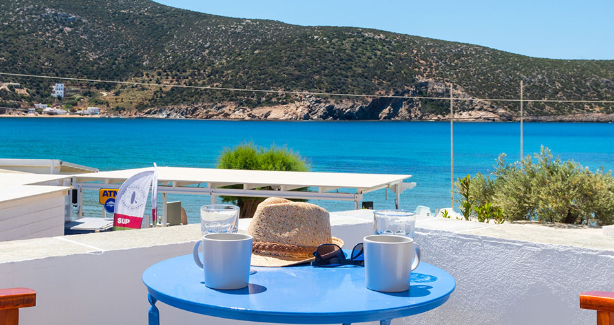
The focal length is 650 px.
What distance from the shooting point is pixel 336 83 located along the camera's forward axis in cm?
4556

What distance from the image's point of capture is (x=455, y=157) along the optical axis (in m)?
46.2

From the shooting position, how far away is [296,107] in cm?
5400

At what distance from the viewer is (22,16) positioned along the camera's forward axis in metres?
43.2

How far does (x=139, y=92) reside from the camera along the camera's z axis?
48419mm

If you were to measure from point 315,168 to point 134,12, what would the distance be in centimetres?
1909

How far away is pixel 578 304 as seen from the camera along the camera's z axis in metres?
1.90

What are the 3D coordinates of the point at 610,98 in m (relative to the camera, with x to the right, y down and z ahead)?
(21.39, -4.54, 46.53)

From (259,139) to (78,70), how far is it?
64.7 feet

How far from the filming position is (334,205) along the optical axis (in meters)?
20.0

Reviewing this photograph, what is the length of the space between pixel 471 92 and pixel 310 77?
11.2 meters

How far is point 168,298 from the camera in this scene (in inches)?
49.4

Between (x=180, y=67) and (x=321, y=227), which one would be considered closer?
(x=321, y=227)

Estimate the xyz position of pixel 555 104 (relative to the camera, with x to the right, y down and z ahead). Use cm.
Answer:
(1985, -462, 5262)

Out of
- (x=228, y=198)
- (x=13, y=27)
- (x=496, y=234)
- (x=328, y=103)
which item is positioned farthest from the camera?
(x=328, y=103)

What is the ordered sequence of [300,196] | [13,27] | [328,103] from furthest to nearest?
[328,103], [13,27], [300,196]

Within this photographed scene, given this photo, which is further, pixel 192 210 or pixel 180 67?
pixel 180 67

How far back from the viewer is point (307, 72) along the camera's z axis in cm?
4555

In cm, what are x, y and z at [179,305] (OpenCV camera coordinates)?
(-24, 27, 124)

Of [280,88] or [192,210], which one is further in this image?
[280,88]

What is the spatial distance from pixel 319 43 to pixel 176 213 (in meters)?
37.2

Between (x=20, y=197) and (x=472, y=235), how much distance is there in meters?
5.13

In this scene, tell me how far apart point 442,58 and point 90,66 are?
82.2 ft
